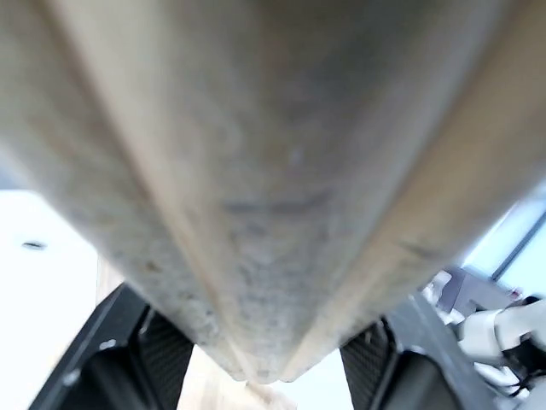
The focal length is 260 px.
1. Depth of point column 45, row 63 from the viewer? Reply in plain English.
Depth: 2.6 cm.
2. Is the separation between point column 501, row 217 and the camera under 5 cm? True or false?
True.
3. What depth does the camera see point column 357, row 163 at? Reply in plain English.
The camera is 3.1 cm from point column 357, row 163.
4. Quick one: depth of point column 112, row 193? Reply in plain English.
Approximately 3.5 cm.
5. what's the real distance point column 45, row 63 to point column 357, row 163
Reply in plain English.
That's roughly 3.5 cm.
6. Point column 415, row 105 is how far from the camera? Reply in plain English.
I'd say 2.8 cm.
